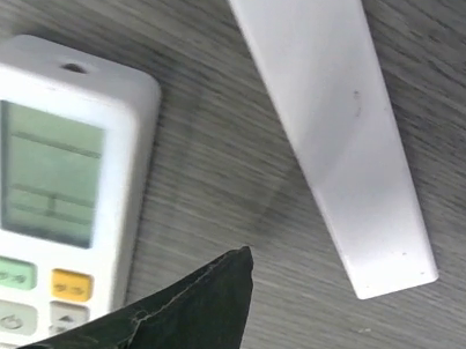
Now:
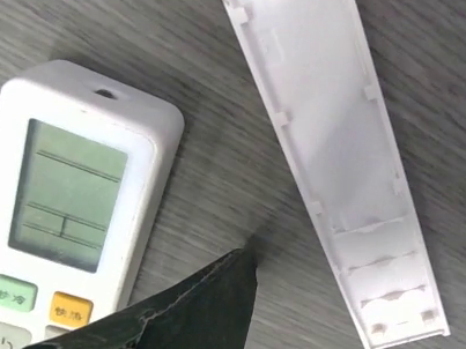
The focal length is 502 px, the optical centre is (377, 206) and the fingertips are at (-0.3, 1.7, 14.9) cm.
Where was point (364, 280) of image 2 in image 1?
[358, 239]
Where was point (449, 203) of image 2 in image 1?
[439, 154]
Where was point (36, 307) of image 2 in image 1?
[37, 285]
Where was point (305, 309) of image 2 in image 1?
[304, 267]
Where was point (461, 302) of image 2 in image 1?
[459, 251]
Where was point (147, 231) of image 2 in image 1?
[137, 203]
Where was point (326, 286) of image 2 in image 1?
[322, 244]
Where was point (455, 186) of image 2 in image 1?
[443, 136]
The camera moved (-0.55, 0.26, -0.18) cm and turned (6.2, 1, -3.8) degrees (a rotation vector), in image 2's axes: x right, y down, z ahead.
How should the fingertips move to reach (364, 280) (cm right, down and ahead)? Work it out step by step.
In image 1: (358, 239)
Lens distortion: small
Without the rotation = (358, 239) rotated by (-6.2, -1, 3.8) degrees = (345, 293)
Parallax in x = 345 − 364 = -19 px
Pixels from centre = 345 − 377 = -32 px
Depth = (focal length × move right − pixels from centre × move ahead) / parallax = (502 × (-0.55) − (-32) × (-0.18)) / (-19) = (-276.1 − 5.76) / (-19) = -281.86 / (-19) = 14.8 cm
Right of the camera = (x − centre x) × depth / focal length = (364 − 377) × 14.8 / 502 = -0.4 cm
Down from the camera = (y − centre y) × depth / focal length = (280 − 206) × 14.8 / 502 = 2.2 cm
Offset = (right, down, depth) − fingertips = (-0.4, 2.2, 14.8) − (-0.3, 1.7, 14.9) = (-0.1, 0.5, -0.1) cm
If I closed now, would that point be between the fingertips? yes
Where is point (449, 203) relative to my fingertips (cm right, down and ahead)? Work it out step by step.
In image 1: (439, 154)
Lens distortion: small
Without the rotation = (439, 154) rotated by (-6.2, -1, 3.8) degrees = (431, 212)
Parallax in x = 431 − 449 = -18 px
Pixels from centre = 431 − 377 = 54 px
Depth = (focal length × move right − pixels from centre × move ahead) / parallax = (502 × (-0.55) − 54 × (-0.18)) / (-18) = (-276.1 − (-9.72)) / (-18) = -266.38 / (-18) = 14.8 cm
Right of the camera = (x − centre x) × depth / focal length = (449 − 377) × 14.8 / 502 = 2.1 cm
Down from the camera = (y − centre y) × depth / focal length = (203 − 206) × 14.8 / 502 = -0.1 cm
Offset = (right, down, depth) − fingertips = (2.1, -0.1, 14.8) − (-0.3, 1.7, 14.9) = (2.4, -1.8, -0.1) cm
If I closed now, would that point be between the fingertips? maybe
